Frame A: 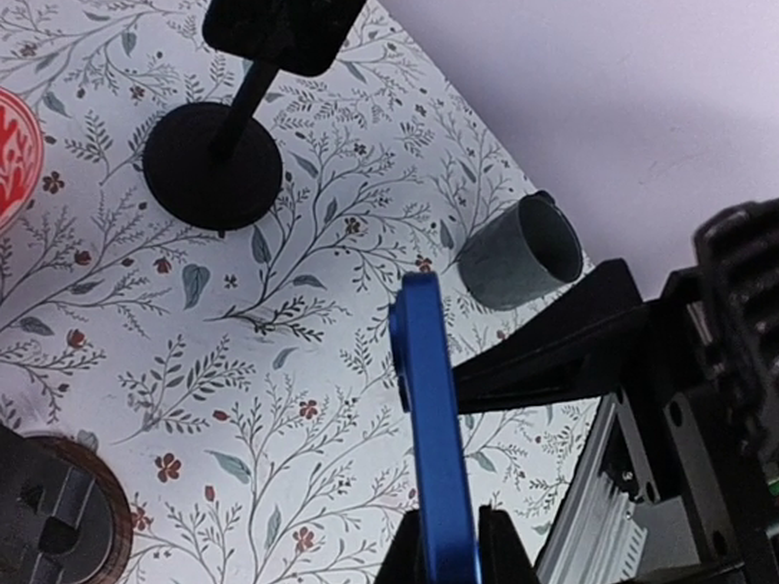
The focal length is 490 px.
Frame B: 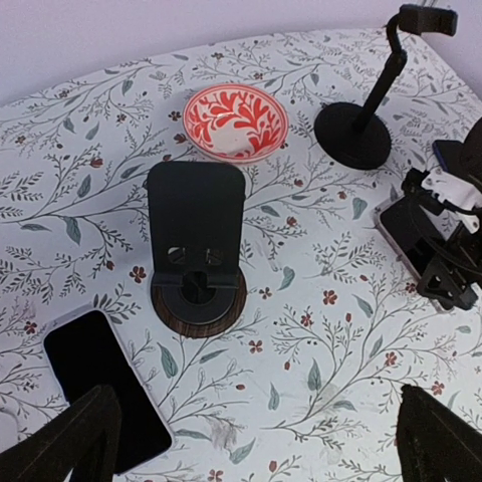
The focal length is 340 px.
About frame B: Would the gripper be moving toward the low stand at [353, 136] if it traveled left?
No
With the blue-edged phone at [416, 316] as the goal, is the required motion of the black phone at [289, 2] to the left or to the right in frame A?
right
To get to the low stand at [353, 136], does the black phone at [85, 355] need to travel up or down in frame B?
up
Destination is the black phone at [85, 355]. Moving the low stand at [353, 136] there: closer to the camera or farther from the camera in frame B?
closer
